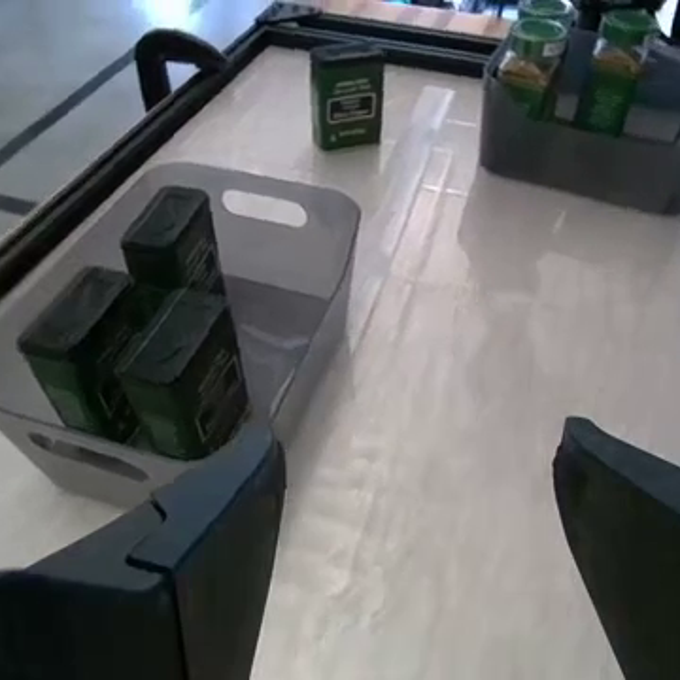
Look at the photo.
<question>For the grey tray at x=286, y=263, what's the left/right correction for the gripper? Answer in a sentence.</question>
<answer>Relative to the jaws, the side-to-side position of the grey tray at x=286, y=263 is 6.0 centimeters to the left.</answer>
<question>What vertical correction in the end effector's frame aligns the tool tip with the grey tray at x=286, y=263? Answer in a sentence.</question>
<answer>The up/down move of the end effector in its own frame that lines it up with the grey tray at x=286, y=263 is 3.1 centimeters down.</answer>
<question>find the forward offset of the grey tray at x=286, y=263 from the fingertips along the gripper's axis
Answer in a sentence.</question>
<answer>The gripper's remaining advance to be level with the grey tray at x=286, y=263 is 29.9 centimeters.</answer>
